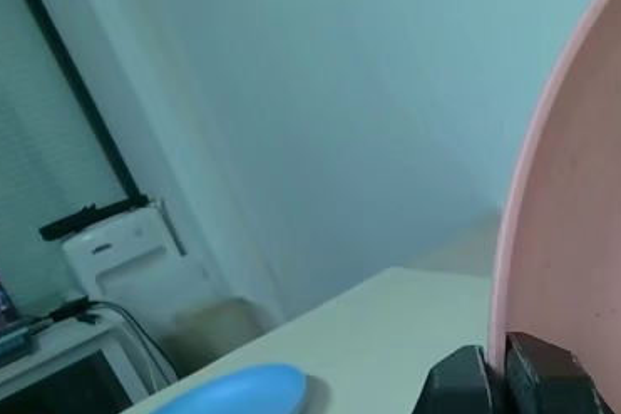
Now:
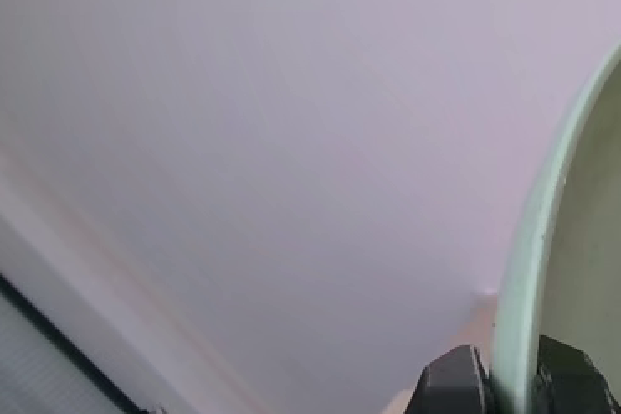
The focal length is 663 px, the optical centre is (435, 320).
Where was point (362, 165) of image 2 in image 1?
[433, 43]
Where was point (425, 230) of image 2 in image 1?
[468, 129]
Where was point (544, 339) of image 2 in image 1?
on the gripper
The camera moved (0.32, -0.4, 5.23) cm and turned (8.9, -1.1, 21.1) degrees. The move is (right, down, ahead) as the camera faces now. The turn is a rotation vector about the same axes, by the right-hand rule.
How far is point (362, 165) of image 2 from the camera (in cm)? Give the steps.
In image 1: (433, 43)
Lens distortion: small
Corrected for the turn = (433, 43) rotated by (-8.9, 1.1, -21.1) degrees = (369, 171)
Disparity in x = 369 - 362 = 7 px, too small to triangulate
Depth by eye: about 88.0 cm
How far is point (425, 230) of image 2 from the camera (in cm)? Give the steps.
In image 1: (468, 129)
Lens distortion: small
Corrected for the turn = (468, 129) rotated by (-8.9, 1.1, -21.1) degrees = (429, 233)
Disparity in x = 429 - 425 = 4 px, too small to triangulate
Depth by eye: about 89.4 cm
